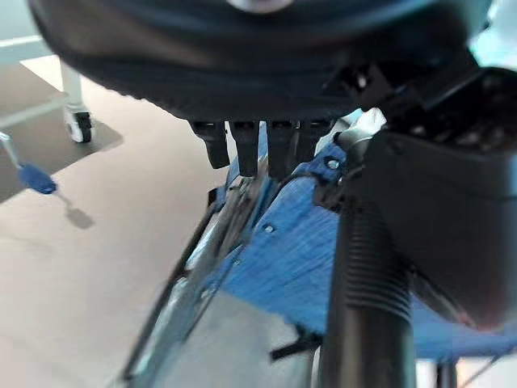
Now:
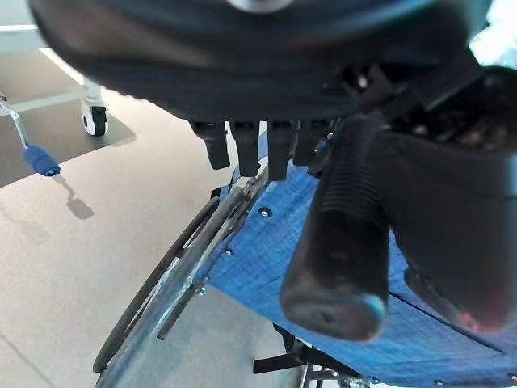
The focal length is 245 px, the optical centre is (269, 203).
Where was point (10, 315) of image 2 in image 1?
[29, 331]
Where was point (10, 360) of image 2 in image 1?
[36, 374]
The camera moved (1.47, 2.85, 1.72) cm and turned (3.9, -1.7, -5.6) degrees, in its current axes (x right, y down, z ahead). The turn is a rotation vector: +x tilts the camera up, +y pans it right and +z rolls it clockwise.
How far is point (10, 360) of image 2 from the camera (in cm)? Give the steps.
In image 1: (36, 374)
Lens distortion: too large to triangulate
Depth ≈ 50.3 cm
